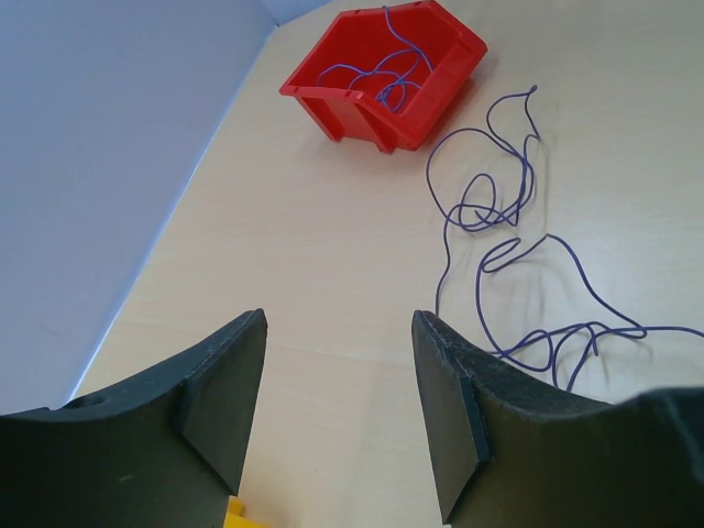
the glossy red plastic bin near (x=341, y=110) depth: 427 mm
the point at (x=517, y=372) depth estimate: 90 mm
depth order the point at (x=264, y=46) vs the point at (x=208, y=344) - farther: the point at (x=264, y=46)
